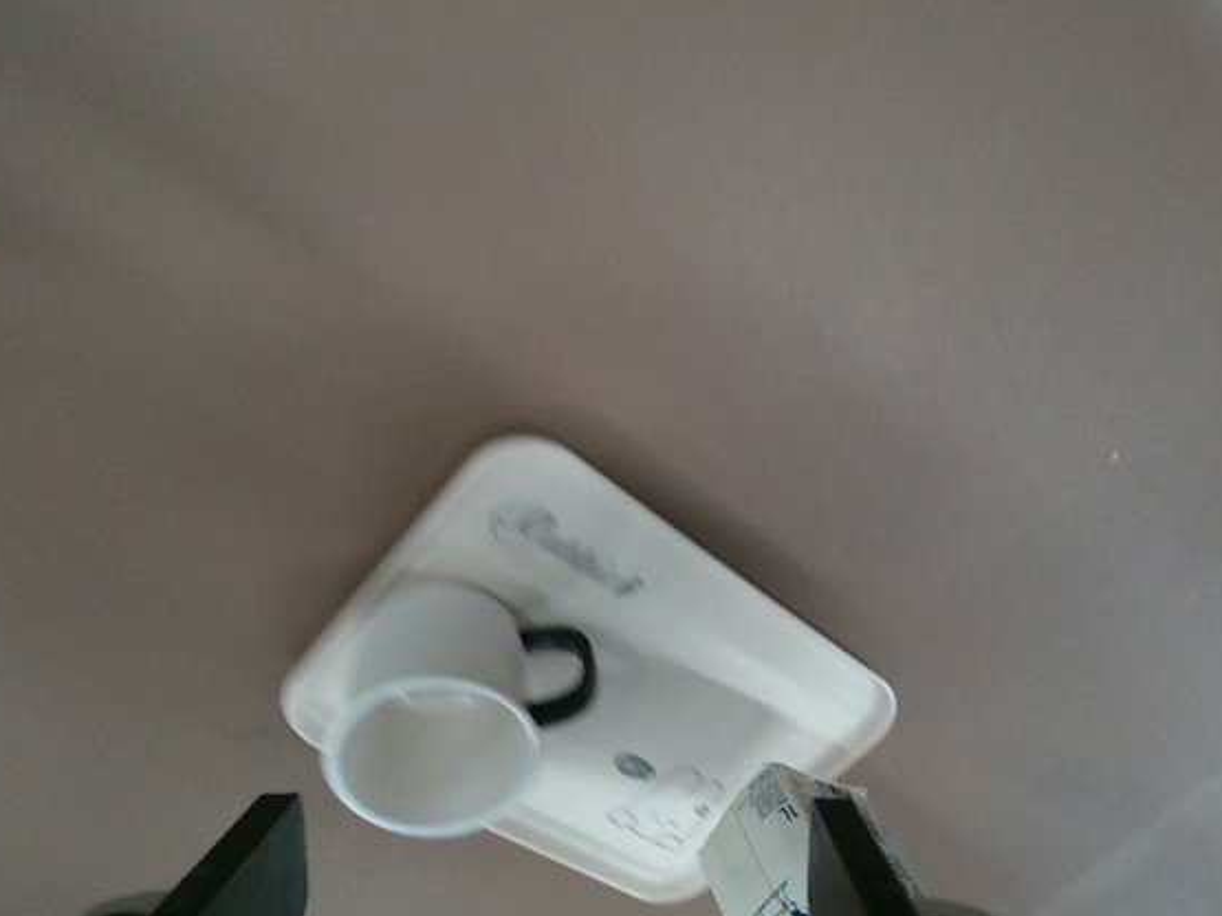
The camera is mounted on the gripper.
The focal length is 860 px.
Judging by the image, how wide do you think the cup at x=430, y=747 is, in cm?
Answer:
I'd put it at 9.2 centimeters.
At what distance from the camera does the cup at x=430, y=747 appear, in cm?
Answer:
Depth: 43.8 centimeters.
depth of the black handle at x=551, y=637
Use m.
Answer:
It's about 0.458 meters away.
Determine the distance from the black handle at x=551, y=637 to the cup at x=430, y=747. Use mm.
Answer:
~84 millimeters
